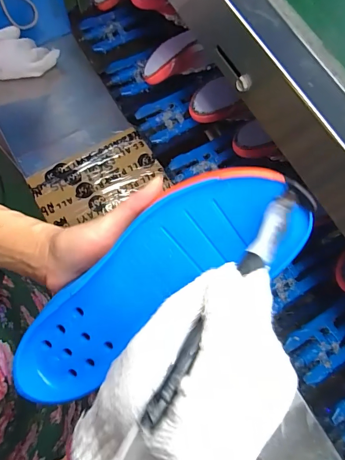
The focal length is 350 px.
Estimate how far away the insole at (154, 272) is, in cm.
26.2
